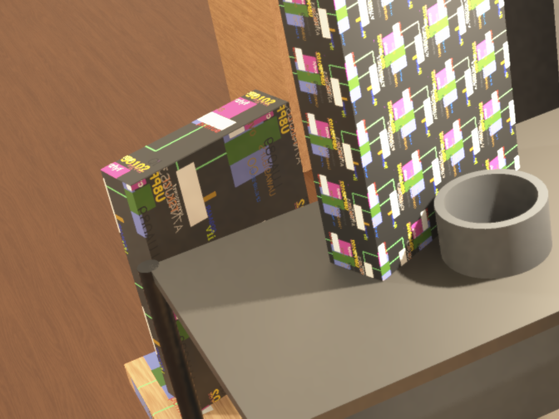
Of the point at (192,365) and the point at (531,4), the more distant from the viewpoint is the point at (531,4).
Of the point at (188,411) and the point at (432,377), the more distant from the viewpoint is the point at (188,411).
Of the point at (145,406) and the point at (356,154), the more distant from the viewpoint is the point at (145,406).
In this image, the depth of the point at (530,403) is roughly 116.1 centimetres.
The Euclidean distance from the point at (432,377) to the point at (188,411) measures 33.5 centimetres.
